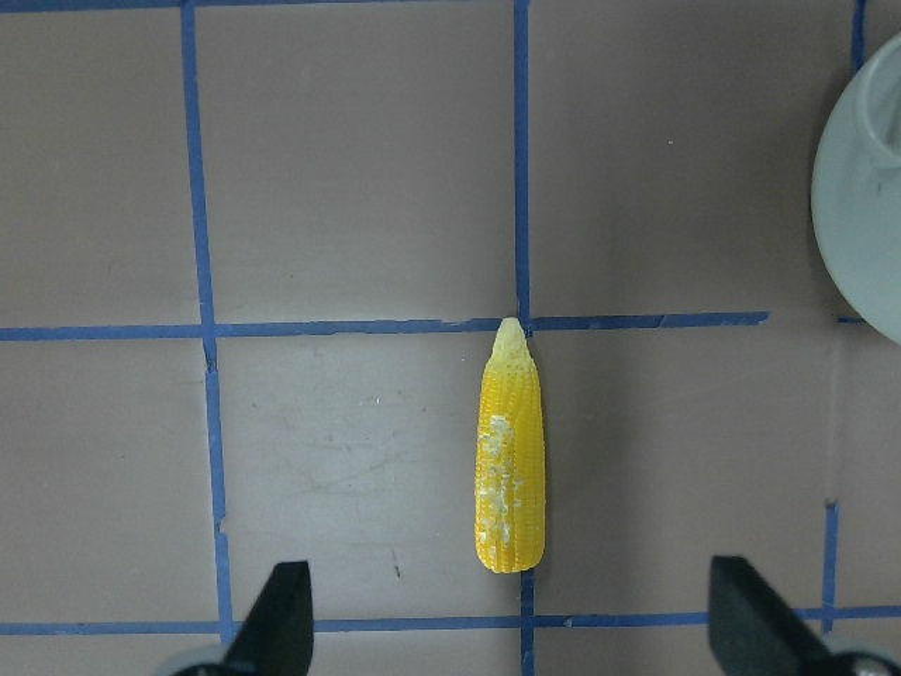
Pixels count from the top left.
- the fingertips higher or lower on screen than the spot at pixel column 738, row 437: lower
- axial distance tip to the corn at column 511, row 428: 12.3 inches
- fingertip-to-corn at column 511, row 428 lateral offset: 1.1 inches to the right
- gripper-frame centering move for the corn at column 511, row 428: 1.1 inches to the right; 1.6 inches down
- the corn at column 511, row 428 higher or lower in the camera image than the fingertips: higher
